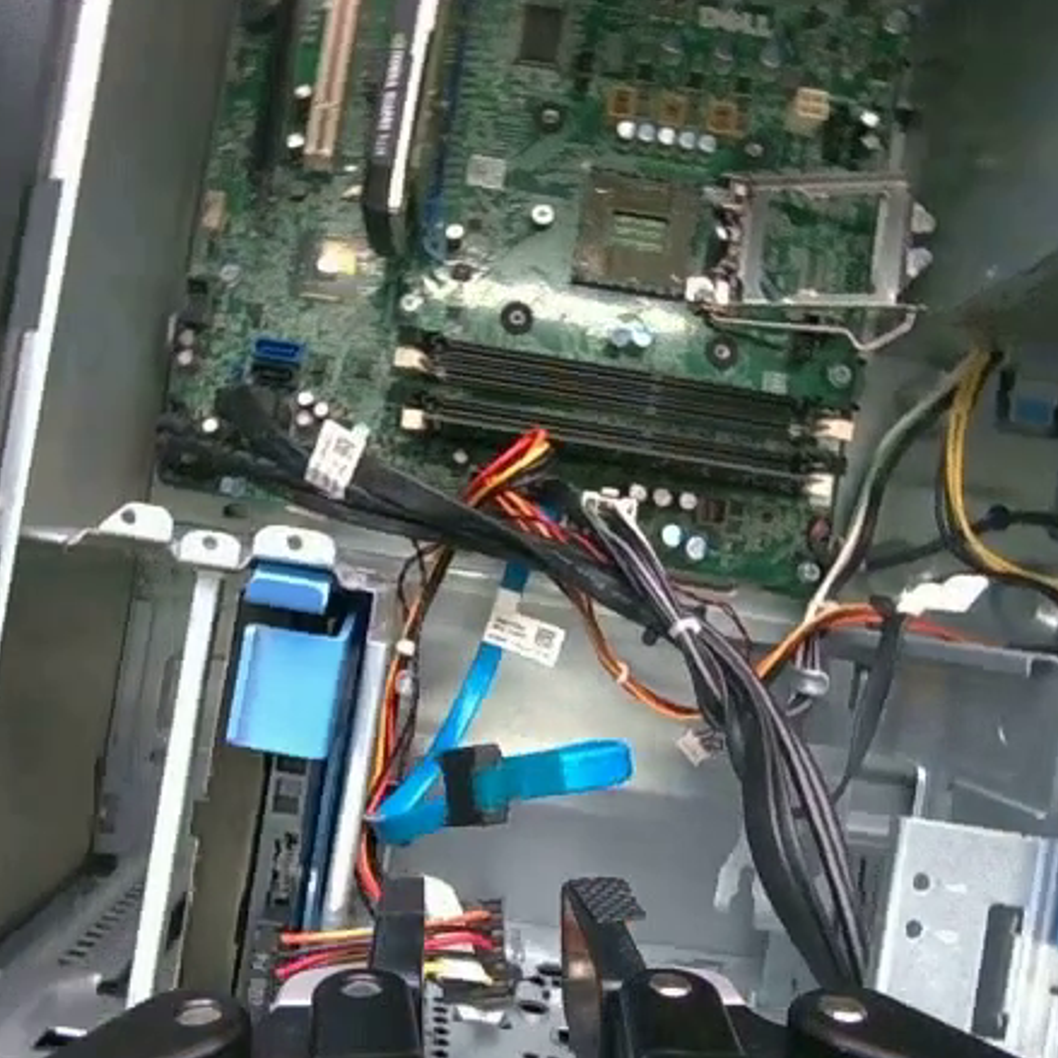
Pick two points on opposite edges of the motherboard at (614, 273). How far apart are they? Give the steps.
Real span ≈ 24.9 cm
Opposite edges: (190, 264), (903, 280)
Apparent span = √((903 − 190)² + (280 − 264)²) = 713 px
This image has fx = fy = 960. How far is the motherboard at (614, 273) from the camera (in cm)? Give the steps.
Depth = focal length × real span / apparent span = 960 × 24.9 / 713 = 33.5 cm
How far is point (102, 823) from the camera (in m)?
0.36
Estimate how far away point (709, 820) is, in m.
0.36
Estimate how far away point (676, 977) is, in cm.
11.6
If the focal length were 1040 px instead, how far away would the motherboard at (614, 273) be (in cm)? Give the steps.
Depth = focal length × real span / apparent span = 1040 × 24.9 / 713 = 36.3 cm
